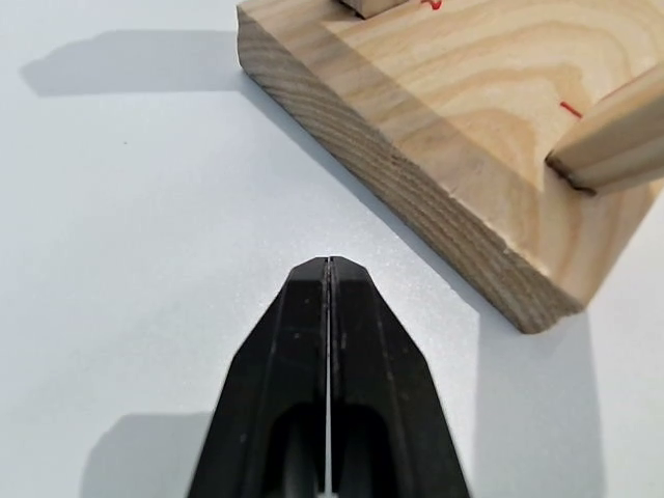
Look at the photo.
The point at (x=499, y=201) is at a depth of 9.7 cm.
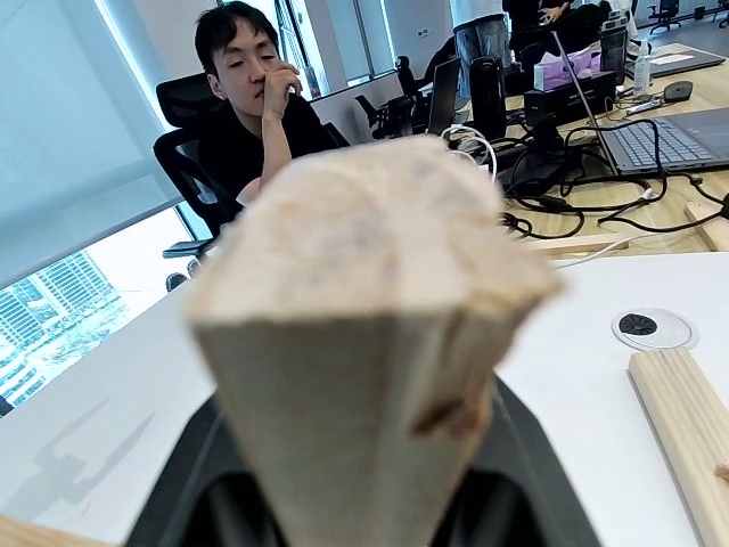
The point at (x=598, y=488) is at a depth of 20.7 cm.
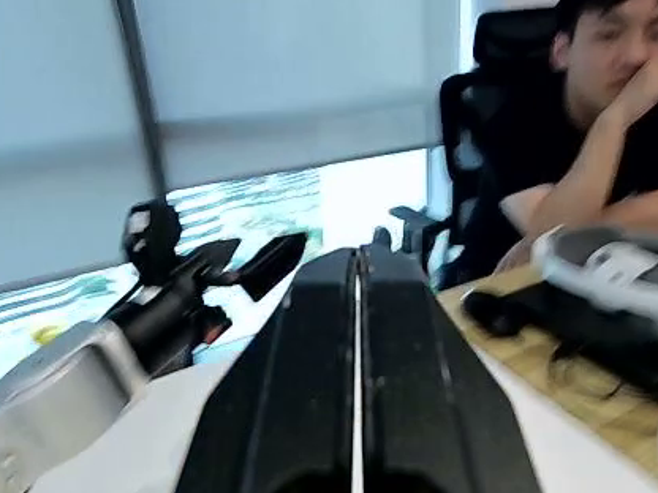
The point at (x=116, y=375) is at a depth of 29.1 cm.
